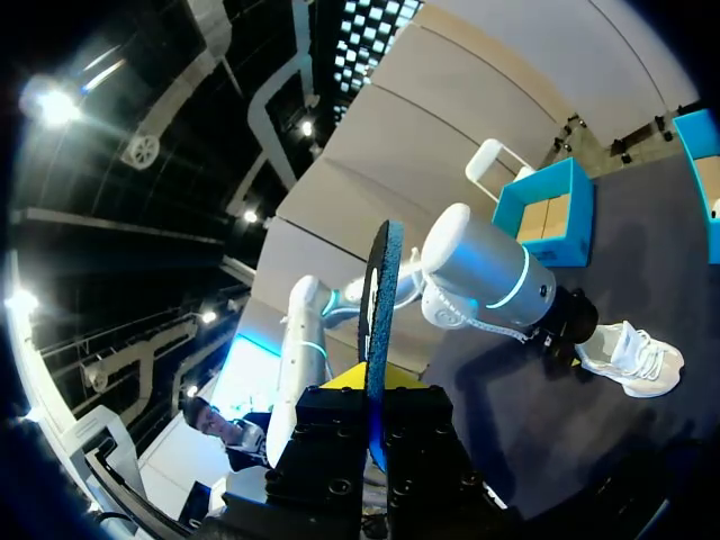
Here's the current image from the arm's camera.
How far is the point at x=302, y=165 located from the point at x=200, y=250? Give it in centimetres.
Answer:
329.3 centimetres
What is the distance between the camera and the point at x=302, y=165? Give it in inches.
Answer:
About 211.0 inches from the camera.
